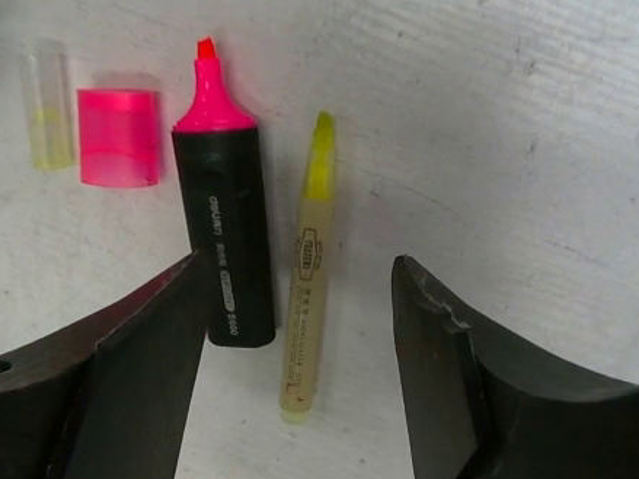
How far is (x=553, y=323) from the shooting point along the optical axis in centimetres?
17.7

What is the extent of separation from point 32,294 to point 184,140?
0.330 feet

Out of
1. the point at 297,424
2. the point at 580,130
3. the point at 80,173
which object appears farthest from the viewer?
the point at 297,424

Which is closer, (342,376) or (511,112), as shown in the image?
(511,112)

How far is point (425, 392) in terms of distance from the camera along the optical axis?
0.106m

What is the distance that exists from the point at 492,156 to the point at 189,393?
0.106 meters

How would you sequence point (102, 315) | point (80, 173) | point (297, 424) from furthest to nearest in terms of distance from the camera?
point (297, 424), point (80, 173), point (102, 315)

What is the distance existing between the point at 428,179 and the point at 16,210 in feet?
0.496

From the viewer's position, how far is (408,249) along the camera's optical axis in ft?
0.594

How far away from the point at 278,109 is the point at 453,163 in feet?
0.185

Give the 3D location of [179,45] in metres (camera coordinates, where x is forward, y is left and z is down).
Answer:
(0.178, 0.045, -0.062)

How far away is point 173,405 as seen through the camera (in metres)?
0.120

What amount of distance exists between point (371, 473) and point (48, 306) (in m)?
0.137

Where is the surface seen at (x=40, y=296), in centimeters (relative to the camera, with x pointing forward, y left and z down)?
(22.1, 10.8, 2.2)

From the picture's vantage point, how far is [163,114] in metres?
0.187

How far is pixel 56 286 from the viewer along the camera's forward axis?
0.713ft

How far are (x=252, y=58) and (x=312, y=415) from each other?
12.5 cm

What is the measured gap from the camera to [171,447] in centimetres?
11.9

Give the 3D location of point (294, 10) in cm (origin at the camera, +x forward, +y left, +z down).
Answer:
(16.7, 0.7, -6.9)

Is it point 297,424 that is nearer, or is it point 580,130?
point 580,130

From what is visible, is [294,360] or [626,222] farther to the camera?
[294,360]

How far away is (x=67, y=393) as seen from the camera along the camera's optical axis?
2.78 inches

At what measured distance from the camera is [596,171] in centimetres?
16.1
